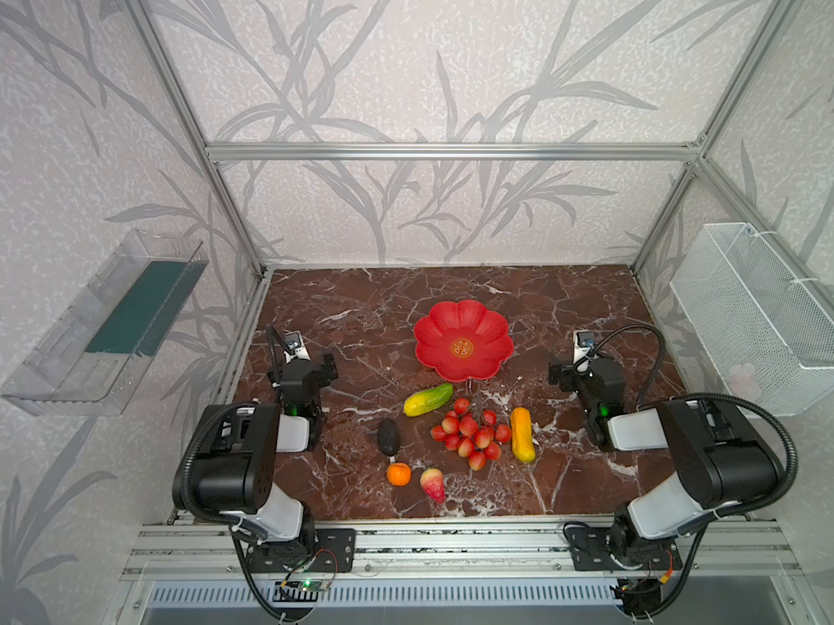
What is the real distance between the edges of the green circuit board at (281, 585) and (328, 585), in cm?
8.5
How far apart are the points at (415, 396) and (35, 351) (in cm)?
65.1
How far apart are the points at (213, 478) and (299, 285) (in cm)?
79.6
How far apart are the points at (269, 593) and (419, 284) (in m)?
0.80
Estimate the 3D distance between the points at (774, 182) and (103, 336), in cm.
128.2
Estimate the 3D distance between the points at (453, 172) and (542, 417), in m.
0.65
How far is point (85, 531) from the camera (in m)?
0.66
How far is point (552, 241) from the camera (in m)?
1.22
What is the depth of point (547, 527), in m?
0.80
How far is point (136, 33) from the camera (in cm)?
75.2
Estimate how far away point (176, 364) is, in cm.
89.3
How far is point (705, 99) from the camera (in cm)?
89.2
